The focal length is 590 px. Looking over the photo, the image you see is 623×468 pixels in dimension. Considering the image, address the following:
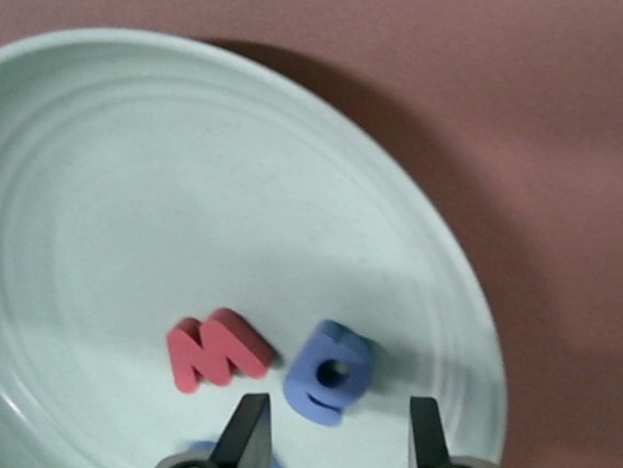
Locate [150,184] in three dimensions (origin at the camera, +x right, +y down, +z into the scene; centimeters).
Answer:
(-4.9, -1.5, 18.5)

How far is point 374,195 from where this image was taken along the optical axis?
0.519ft

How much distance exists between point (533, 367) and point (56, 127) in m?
0.161

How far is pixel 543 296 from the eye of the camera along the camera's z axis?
0.161 metres

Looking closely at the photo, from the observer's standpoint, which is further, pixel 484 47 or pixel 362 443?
pixel 362 443

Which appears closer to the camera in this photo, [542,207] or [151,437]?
[542,207]

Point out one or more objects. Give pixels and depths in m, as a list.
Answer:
- green plate (115, 236): 0.198 m

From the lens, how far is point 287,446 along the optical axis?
20.9 centimetres

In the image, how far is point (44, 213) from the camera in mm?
203

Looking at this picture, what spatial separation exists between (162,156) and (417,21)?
84 millimetres

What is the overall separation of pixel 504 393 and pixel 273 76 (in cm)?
9.4

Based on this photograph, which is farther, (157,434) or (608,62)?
(157,434)

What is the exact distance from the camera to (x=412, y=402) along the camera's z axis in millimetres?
153

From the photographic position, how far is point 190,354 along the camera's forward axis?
194mm

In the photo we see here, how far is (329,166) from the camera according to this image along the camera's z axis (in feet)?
0.526

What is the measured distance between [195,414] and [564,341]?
132 millimetres

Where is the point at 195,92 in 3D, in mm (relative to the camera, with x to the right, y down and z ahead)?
(-31, -39, 164)

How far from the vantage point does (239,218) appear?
0.179 m
